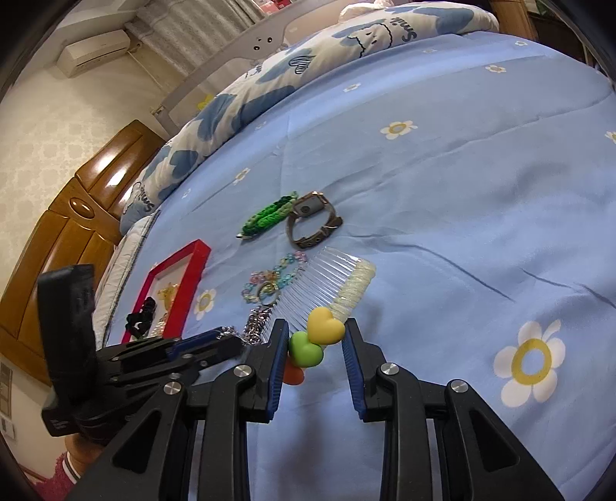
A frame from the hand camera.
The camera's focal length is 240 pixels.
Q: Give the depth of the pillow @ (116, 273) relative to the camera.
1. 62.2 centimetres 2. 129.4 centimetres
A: 1.
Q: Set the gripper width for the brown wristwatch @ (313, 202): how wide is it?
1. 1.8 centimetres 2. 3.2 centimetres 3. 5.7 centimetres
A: 3.
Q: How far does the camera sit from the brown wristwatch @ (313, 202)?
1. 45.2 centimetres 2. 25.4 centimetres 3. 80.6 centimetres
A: 2.
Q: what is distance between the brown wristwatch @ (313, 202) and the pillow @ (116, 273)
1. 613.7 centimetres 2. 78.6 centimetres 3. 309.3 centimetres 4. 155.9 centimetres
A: 2.
